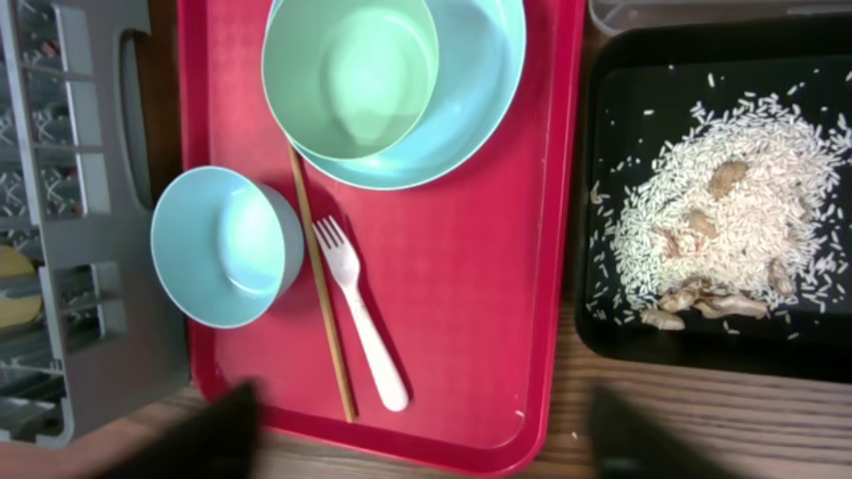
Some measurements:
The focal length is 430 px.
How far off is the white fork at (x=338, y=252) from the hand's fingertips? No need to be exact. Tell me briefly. Distance from the fingertips to the white fork: 25 cm.
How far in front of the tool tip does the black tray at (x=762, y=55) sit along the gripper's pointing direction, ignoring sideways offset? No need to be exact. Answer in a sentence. The fingertips would come level with the black tray after a forward move of 20 cm.
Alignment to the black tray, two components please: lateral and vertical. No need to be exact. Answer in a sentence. The lateral and vertical move bringing the gripper in line with the black tray is 19 cm to the right and 7 cm up.
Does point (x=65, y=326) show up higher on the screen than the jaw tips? Yes.
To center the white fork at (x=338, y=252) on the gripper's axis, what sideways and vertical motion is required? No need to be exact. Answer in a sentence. In the tool frame, pointing the fingers straight at the white fork at (x=338, y=252) calls for a shift of 7 cm to the left and 8 cm down.
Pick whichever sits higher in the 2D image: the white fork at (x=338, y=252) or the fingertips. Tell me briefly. The white fork at (x=338, y=252) is higher in the 2D image.
